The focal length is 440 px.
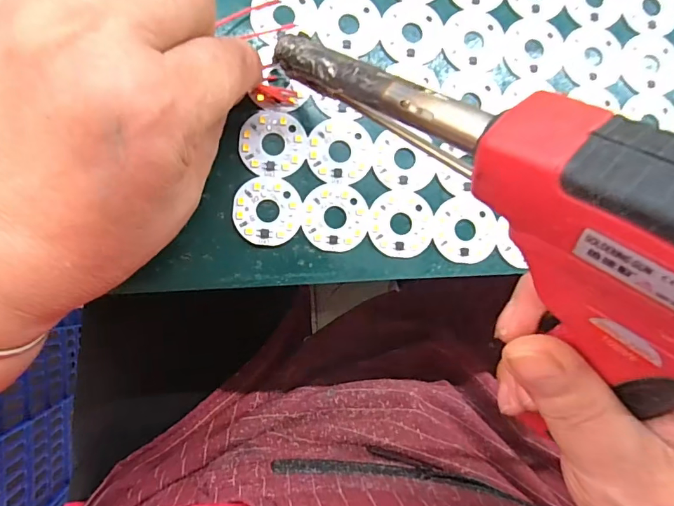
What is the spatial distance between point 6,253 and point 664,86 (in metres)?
0.301

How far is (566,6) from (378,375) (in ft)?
0.771

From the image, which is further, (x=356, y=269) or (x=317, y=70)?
(x=356, y=269)

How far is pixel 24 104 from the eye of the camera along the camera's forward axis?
115 mm

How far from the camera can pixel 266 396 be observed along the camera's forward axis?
30.0cm

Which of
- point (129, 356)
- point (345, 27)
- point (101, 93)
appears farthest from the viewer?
point (129, 356)

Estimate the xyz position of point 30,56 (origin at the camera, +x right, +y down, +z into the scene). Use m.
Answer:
(-0.083, -0.053, 0.112)

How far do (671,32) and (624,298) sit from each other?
20.0 cm

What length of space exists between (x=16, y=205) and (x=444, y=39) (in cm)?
19.9

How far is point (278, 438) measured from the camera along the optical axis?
0.265 m

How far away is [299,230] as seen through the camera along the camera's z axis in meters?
0.200

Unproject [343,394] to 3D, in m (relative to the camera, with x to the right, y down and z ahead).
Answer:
(0.003, 0.093, 0.290)

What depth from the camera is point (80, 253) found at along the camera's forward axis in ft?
0.437

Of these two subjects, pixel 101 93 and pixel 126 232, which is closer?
pixel 101 93

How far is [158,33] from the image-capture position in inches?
5.00

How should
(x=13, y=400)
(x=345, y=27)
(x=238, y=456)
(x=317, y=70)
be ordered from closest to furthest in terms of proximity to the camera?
(x=317, y=70) < (x=345, y=27) < (x=238, y=456) < (x=13, y=400)

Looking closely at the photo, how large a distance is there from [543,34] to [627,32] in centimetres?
4.6

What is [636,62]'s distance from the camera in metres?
0.246

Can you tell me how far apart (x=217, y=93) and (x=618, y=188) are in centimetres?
11.1

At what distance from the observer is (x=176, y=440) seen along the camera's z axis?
27.5 cm

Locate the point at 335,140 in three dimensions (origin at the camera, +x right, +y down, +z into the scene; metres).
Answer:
(-0.002, -0.052, 0.209)

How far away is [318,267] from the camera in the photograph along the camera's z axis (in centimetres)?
20.2

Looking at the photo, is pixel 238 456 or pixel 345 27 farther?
pixel 238 456
